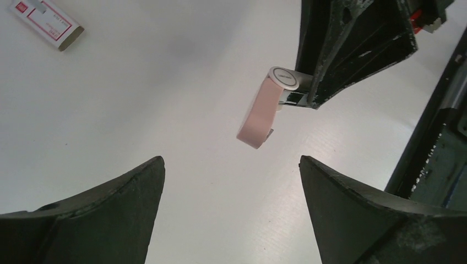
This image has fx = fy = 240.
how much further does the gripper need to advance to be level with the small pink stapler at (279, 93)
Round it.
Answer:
5 centimeters
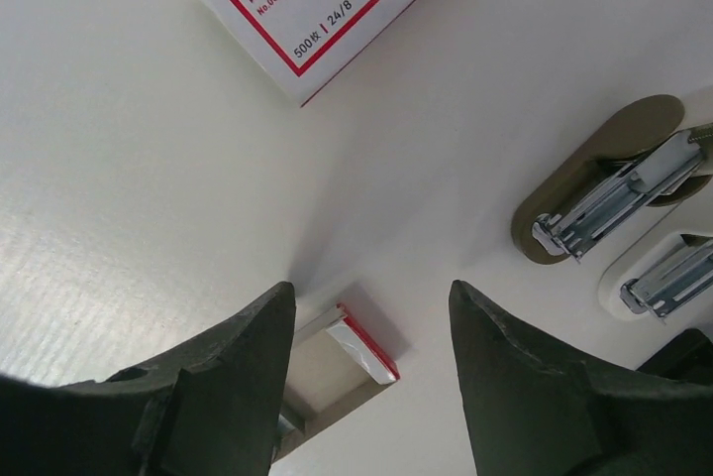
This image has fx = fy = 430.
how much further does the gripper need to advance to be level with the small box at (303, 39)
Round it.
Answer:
3 centimeters
